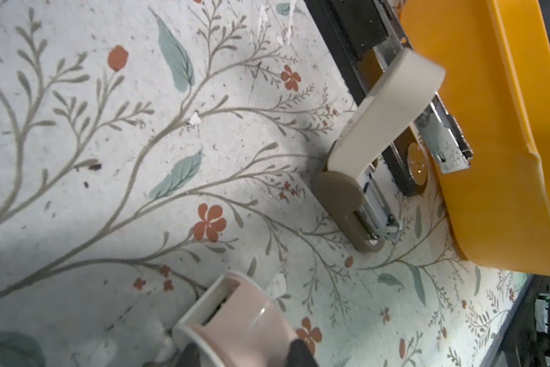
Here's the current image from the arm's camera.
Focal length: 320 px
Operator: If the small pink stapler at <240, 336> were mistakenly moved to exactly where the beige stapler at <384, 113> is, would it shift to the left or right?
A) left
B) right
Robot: B
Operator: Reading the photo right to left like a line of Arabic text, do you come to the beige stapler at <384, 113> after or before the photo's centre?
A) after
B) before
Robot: B
